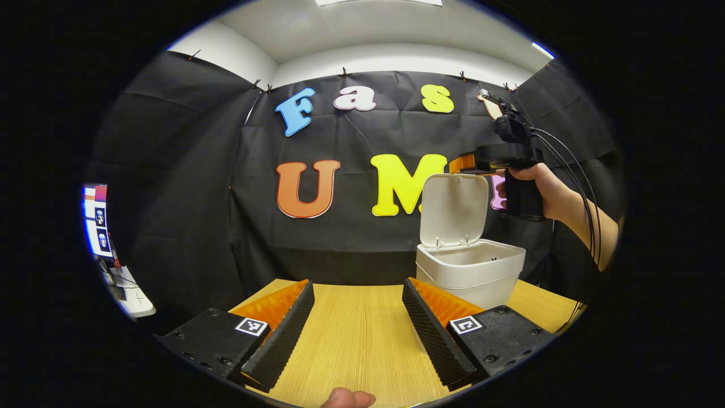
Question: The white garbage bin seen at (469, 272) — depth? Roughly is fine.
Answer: From the viewpoint of this photo, the white garbage bin seen at (469, 272) is 8 in away.

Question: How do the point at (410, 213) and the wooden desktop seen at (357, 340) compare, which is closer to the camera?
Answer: The nearer to the camera, of the point at (410, 213) and the wooden desktop seen at (357, 340), is the wooden desktop seen at (357, 340).

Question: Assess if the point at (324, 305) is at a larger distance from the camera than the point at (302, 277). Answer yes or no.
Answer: No

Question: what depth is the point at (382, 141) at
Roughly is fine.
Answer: The camera is separated from the point at (382, 141) by 29 in.

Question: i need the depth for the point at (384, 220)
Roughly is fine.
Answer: In this image, the depth of the point at (384, 220) is roughly 28 in.

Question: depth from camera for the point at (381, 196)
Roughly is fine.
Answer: From where the picture was taken, the point at (381, 196) is about 29 in away.

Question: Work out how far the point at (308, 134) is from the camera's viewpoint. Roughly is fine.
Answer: The distance from the camera to the point at (308, 134) is 30 in.

